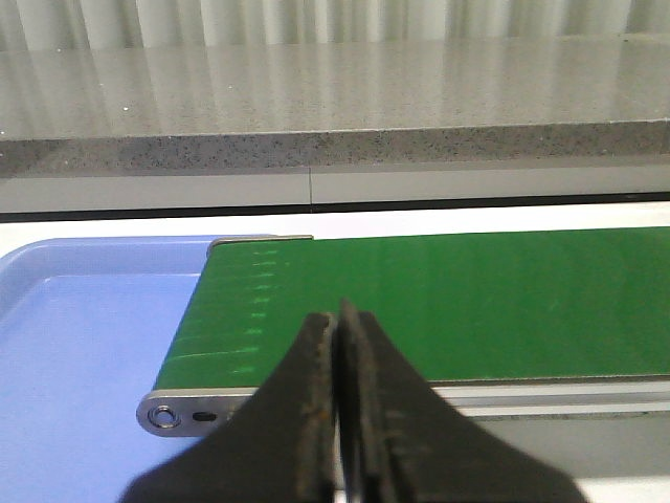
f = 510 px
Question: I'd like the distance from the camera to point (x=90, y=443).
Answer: 31.2 cm

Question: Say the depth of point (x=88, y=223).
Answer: 57.9 cm

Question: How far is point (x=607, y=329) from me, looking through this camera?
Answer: 28.5 cm

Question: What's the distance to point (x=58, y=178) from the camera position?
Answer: 57.6 cm

